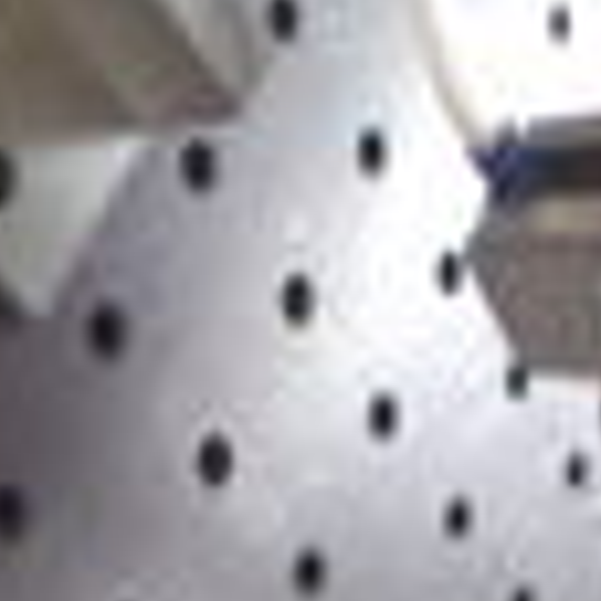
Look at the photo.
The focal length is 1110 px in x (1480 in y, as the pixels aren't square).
(1) Give the depth of the point at (x=79, y=247) relative to the camera. No need to be exact. Spell it out.
Solution: One hundred forty-six millimetres.
(2) How far does the camera sit from the point at (x=100, y=5)? No need to be exact. Spell it out.
Solution: One hundred thirty-five millimetres.
(3) distance from camera to the point at (x=374, y=68)? No need to be exact. Spell it out.
Solution: One hundred eighty millimetres.
(4) Give me the depth of the point at (x=89, y=57). No need to be exact. Spell it out.
Solution: One hundred forty-five millimetres.
(5) How far is it from the point at (x=142, y=226) over to the point at (x=205, y=374)? No need to be exact. Spell it out.
Solution: Nineteen millimetres.
(6) Checking: how far is the point at (x=131, y=121) from my camera right now? No need to be exact. Spell it out.
Solution: One hundred fifty millimetres.
